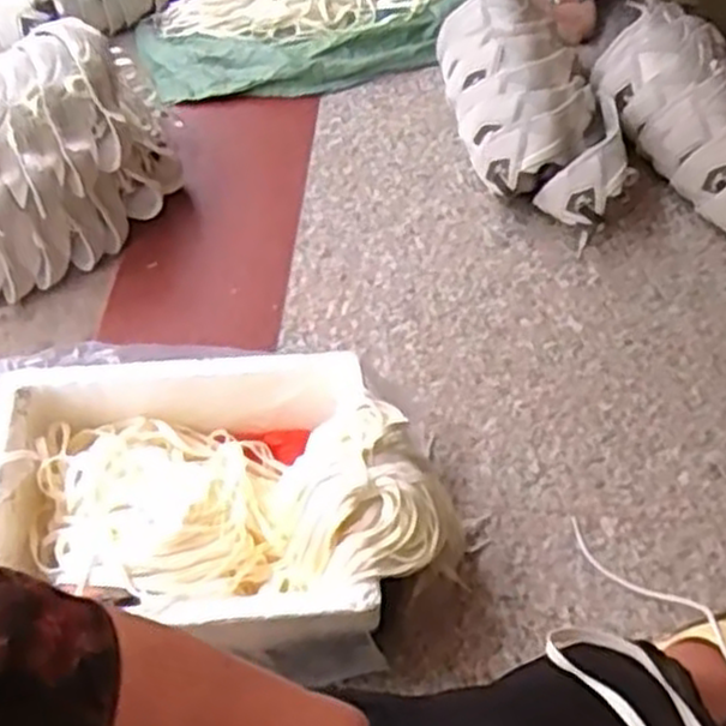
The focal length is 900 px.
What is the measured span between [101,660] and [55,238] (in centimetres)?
92.1

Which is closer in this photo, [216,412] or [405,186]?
[216,412]

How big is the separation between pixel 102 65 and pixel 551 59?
1.876 ft

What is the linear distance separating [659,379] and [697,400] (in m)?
0.048

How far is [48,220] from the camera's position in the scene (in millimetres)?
1112

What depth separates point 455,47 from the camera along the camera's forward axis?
3.993 ft

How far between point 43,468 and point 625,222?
78.2 centimetres

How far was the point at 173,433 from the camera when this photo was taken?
88.7 centimetres

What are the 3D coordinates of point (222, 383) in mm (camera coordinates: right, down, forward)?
(-135, 19, 866)

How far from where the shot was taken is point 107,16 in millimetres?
1472

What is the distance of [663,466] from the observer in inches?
38.59

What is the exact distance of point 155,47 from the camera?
4.673 feet

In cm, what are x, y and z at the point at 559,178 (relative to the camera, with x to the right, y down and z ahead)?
(24.6, -23.2, 110.4)

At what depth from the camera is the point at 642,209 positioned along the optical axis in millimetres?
1189

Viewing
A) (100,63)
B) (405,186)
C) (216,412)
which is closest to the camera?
(216,412)

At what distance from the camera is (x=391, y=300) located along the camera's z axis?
43.65 inches

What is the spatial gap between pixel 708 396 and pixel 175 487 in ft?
1.998

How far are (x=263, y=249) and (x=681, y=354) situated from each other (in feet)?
1.720

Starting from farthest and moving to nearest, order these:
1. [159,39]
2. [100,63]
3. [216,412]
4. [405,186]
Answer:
[159,39] > [405,186] > [100,63] > [216,412]

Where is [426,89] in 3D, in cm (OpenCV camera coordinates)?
(9.5, -41.0, 131.7)

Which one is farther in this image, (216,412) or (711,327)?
(711,327)

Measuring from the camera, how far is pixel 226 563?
0.780m

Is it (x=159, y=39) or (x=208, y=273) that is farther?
(x=159, y=39)
